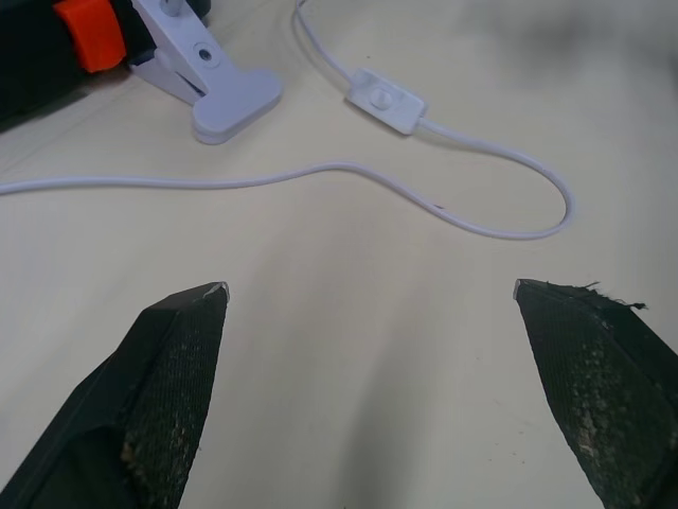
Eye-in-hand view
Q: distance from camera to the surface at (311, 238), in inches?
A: The camera is 9 in from the surface at (311, 238).
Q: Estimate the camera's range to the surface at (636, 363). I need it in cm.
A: Maybe 6 cm.
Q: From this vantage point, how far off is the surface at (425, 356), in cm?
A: Roughly 19 cm.
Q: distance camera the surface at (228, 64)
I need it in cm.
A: About 26 cm from the camera.
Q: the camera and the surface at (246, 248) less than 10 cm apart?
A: no
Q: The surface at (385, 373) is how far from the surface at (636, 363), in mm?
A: Somewhere around 132 mm.
